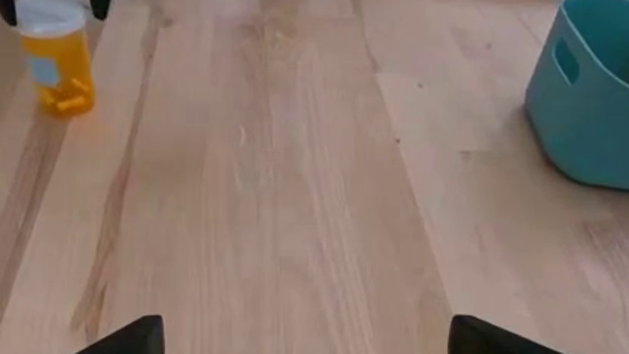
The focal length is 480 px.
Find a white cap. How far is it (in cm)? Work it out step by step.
Pixel: (51, 17)
Edges: (17, 16), (84, 16)
Size in the image = 84 - 17 = 67 px
Real size ≈ 4.0 cm
Distance = focal length × real size / size in the image = 480 × 4.0 / 67 = 28.7 cm
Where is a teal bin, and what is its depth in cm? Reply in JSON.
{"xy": [592, 115], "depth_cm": 30.6}
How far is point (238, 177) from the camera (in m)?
0.314
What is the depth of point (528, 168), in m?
0.350
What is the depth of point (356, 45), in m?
0.439
